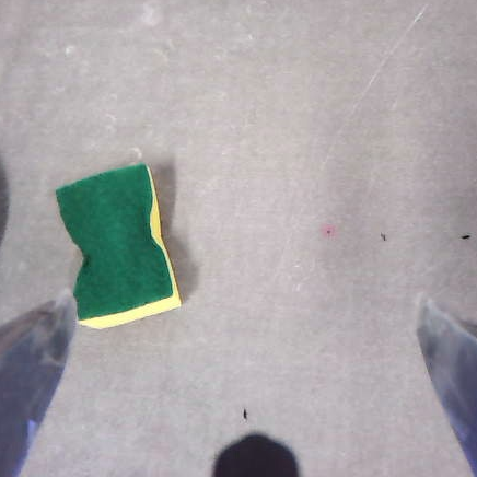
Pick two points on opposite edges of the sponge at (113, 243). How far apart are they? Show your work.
True size ≈ 10.3 cm
Endpoints: (98, 174), (131, 319)
Size in the image = √((131 − 98)² + (319 − 174)²) = 149 px
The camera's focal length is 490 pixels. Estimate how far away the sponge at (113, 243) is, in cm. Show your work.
Distance from the camera = focal length × true size ÷ size in the image = 490 × 10.3 ÷ 149 = 33.9 cm
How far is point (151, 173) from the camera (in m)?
0.38
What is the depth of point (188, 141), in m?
0.39
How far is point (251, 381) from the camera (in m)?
0.33
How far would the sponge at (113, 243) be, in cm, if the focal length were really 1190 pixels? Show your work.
Distance from the camera = focal length × true size ÷ size in the image = 1190 × 10.3 ÷ 149 = 82.3 cm
